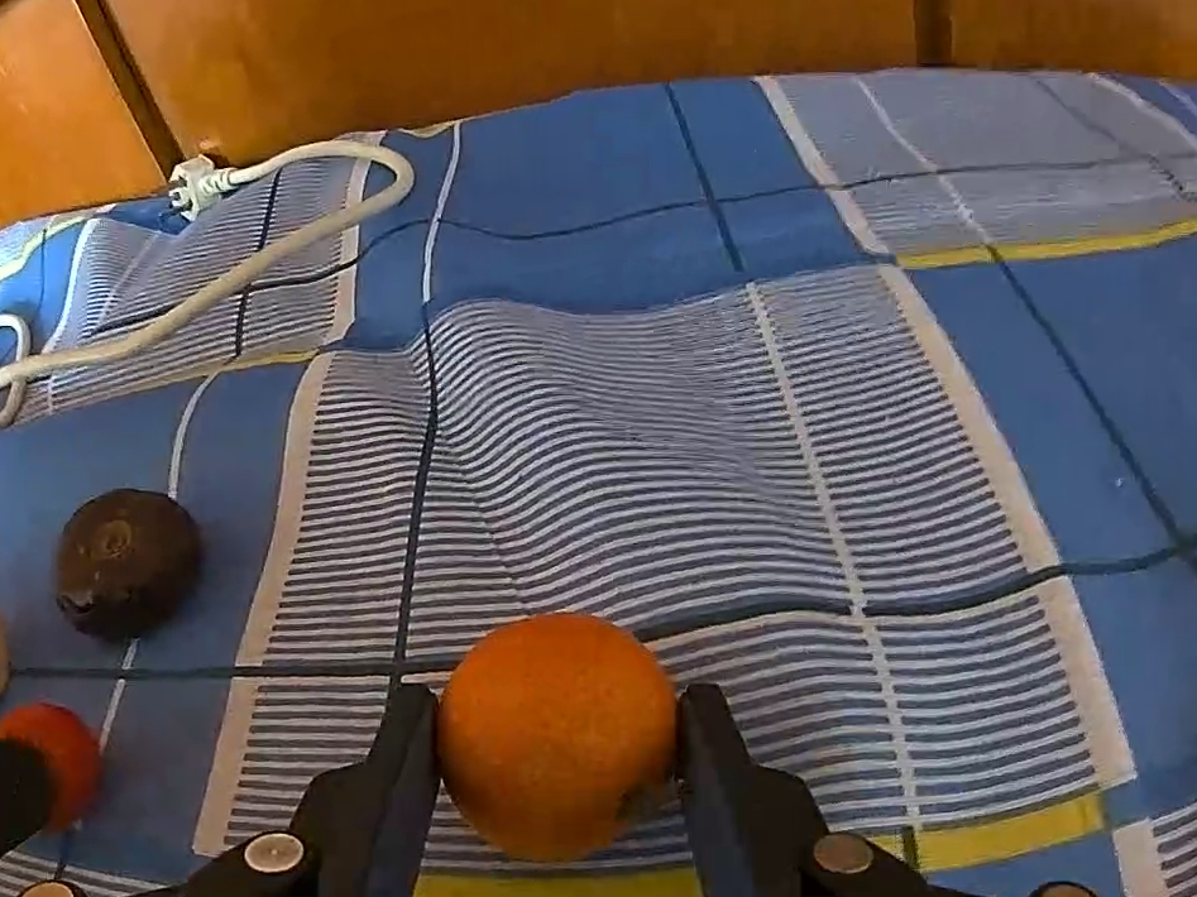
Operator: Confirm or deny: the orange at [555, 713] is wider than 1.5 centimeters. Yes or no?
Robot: yes
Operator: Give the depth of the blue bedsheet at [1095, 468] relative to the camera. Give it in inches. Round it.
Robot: The camera is 5 inches from the blue bedsheet at [1095, 468].
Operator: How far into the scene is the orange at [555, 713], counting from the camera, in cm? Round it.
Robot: Roughly 10 centimeters.
